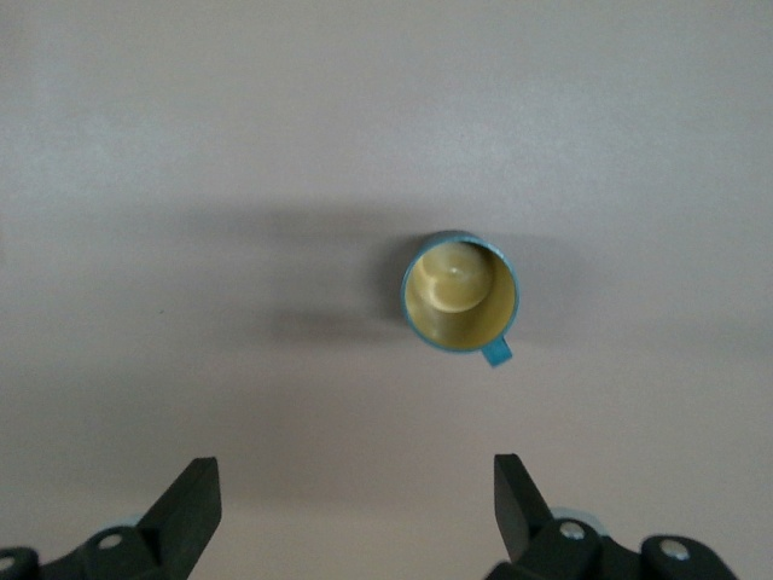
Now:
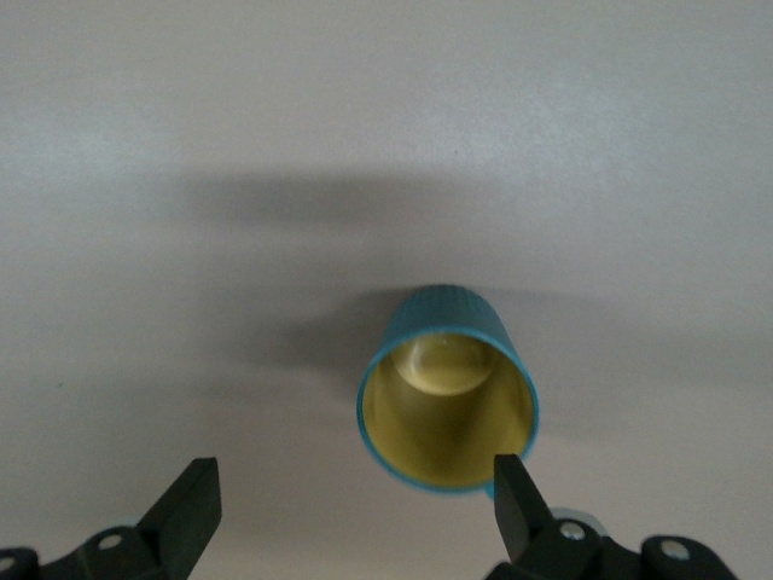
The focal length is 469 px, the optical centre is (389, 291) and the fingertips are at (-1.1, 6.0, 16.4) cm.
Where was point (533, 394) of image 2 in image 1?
[516, 292]
